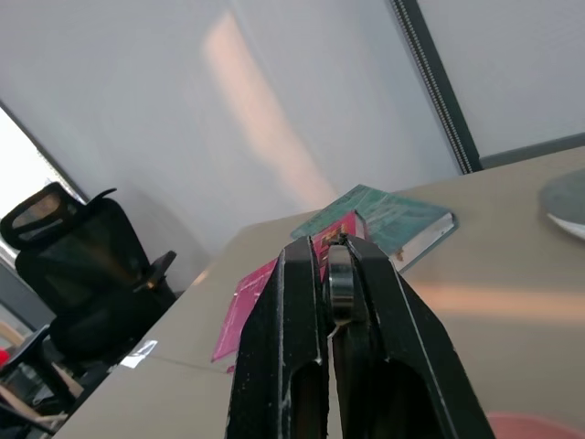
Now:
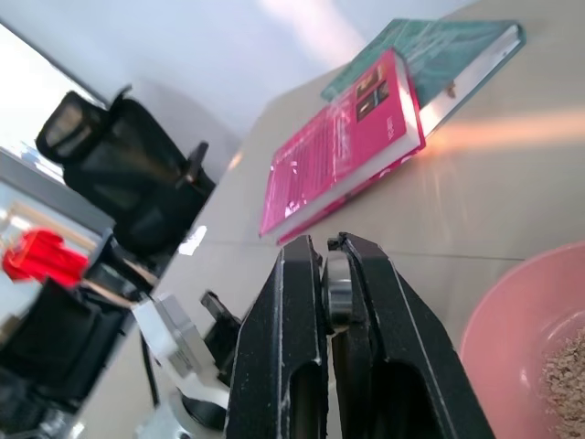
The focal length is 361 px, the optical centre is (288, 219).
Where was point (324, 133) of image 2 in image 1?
hidden
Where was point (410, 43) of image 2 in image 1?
[370, 207]
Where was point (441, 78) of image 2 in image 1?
[393, 243]
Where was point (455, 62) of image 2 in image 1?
[404, 232]
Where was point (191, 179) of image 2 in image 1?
[151, 286]
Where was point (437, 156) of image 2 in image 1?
hidden
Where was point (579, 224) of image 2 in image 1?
[496, 393]
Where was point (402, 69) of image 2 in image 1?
[361, 228]
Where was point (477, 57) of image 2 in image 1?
[421, 232]
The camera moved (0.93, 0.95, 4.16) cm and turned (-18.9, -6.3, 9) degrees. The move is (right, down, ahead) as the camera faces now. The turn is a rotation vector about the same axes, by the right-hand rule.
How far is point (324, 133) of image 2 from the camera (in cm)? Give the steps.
Match in image 1: hidden, so can't triangulate
Depth ~ 45.2 cm
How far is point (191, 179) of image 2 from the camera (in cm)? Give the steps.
Match in image 1: (151, 286)
Lens distortion: small
Corrected for the turn = (151, 286) rotated by (18.9, 6.3, -9) degrees = (199, 183)
Shift in x = 199 - 191 = 8 px, too small to triangulate
Depth ~ 113.8 cm
